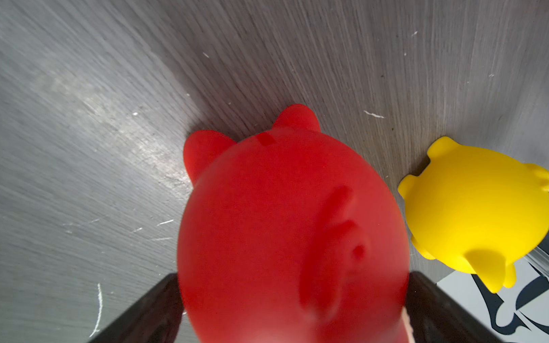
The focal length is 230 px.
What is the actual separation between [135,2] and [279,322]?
0.399 feet

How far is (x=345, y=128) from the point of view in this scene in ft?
0.550

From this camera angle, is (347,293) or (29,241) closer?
(347,293)

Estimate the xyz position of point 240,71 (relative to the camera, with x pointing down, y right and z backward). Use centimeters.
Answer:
(-5.0, -1.7, -12.0)

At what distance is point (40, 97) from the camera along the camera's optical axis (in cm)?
10.3

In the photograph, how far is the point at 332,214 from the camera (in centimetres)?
7.2

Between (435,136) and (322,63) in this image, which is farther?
(435,136)

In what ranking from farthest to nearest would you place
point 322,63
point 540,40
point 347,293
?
point 540,40
point 322,63
point 347,293

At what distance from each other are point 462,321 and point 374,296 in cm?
2.5

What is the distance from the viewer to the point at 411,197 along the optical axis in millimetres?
229

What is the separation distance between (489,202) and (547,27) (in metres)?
0.151

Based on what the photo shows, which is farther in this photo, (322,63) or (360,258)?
(322,63)

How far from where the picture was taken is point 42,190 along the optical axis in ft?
0.419

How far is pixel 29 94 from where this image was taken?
101 millimetres

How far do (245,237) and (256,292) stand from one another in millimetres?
15

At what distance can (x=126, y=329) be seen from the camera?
7.1cm

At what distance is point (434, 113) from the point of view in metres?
0.190

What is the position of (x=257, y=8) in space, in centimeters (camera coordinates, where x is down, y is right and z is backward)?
(-7.3, -0.8, -10.4)

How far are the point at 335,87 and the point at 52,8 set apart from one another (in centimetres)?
13.5

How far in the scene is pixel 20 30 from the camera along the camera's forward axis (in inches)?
3.47

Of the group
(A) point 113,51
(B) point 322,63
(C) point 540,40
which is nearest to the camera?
(A) point 113,51

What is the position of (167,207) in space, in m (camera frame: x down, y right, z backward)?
(0.022, -0.071, -0.160)

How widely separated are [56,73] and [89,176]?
5.2 cm
